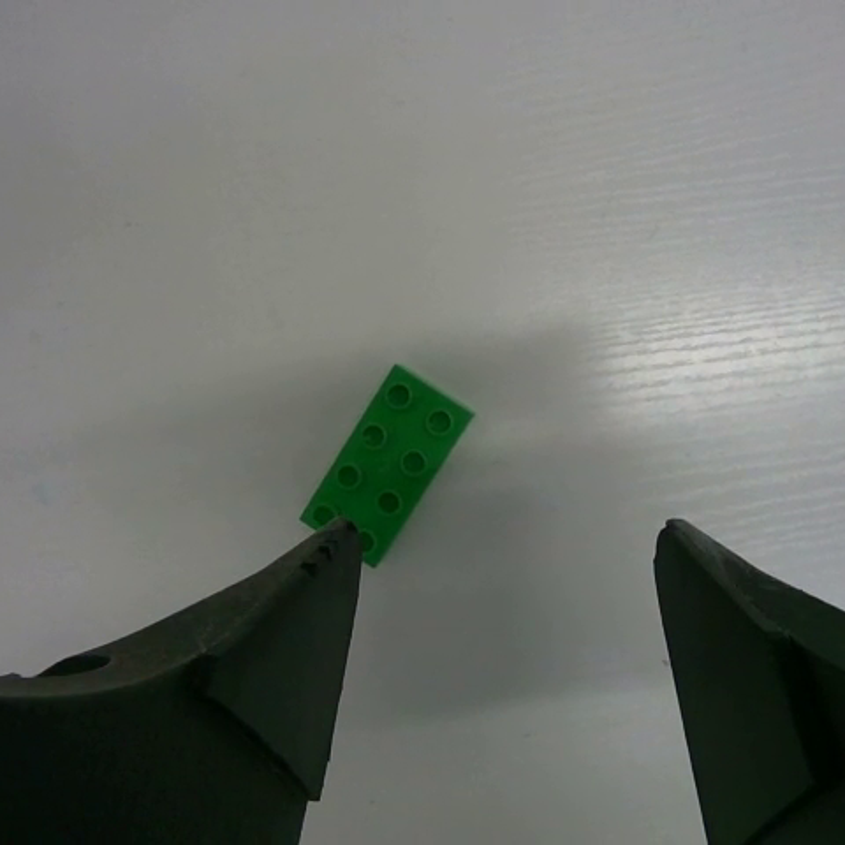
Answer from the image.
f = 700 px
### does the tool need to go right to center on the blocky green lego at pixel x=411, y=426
No

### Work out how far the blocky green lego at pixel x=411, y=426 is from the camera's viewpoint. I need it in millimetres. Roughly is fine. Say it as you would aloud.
Two hundred thirty-one millimetres

